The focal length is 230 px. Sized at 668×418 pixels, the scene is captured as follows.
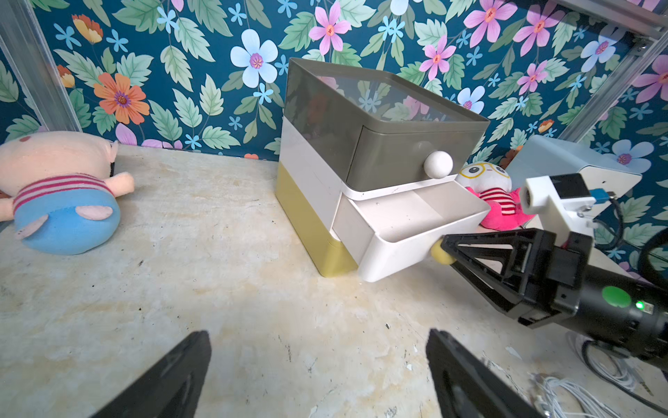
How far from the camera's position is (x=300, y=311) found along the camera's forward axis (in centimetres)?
29.1

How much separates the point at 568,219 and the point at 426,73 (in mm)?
417

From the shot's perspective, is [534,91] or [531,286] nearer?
[531,286]

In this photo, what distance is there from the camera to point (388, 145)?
0.713 feet

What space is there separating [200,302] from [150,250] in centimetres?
10.3

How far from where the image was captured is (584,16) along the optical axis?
0.493 meters

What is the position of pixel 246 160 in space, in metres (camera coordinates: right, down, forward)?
(-0.170, -0.103, 0.518)

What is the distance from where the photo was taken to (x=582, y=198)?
0.216 metres

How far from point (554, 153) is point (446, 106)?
0.364 metres

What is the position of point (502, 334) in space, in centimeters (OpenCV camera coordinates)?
(25.7, 16.7, 33.3)

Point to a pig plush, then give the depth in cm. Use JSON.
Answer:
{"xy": [61, 195], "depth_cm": 25.5}

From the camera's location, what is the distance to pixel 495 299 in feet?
0.709

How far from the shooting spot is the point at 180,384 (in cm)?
7.7

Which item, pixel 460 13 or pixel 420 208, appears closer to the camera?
pixel 420 208

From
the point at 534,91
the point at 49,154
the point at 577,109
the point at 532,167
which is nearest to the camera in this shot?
the point at 49,154

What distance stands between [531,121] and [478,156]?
14.6cm

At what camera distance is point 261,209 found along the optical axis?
411mm

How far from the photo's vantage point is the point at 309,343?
26.6cm
